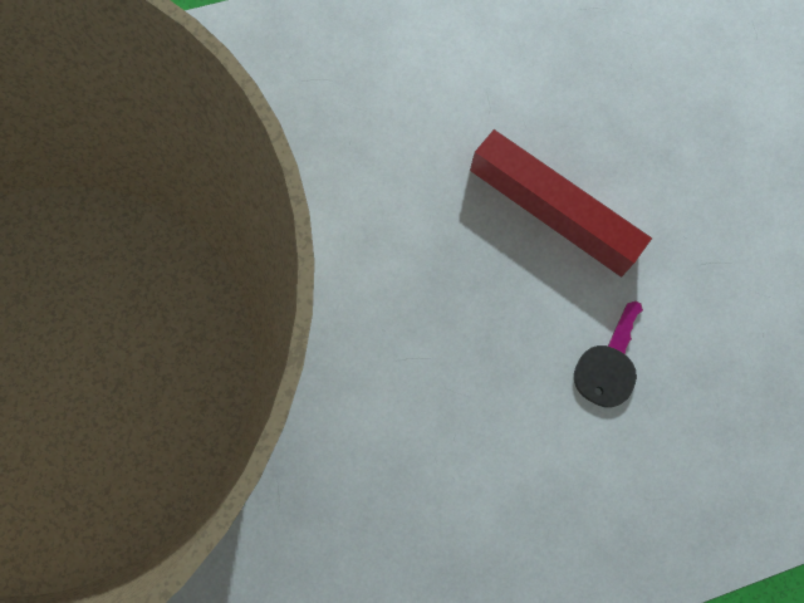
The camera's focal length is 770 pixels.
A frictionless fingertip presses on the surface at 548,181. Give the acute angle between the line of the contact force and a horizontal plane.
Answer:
90°
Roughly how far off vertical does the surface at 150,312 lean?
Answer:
90°
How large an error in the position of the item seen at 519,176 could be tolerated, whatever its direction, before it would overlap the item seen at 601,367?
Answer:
13mm
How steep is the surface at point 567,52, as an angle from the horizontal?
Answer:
0°
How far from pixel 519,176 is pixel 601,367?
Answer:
96mm
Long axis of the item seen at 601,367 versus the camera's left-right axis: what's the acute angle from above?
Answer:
62°
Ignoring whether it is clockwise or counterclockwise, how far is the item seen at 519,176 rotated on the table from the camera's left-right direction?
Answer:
38°
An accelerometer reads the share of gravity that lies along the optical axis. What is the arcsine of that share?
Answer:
72°
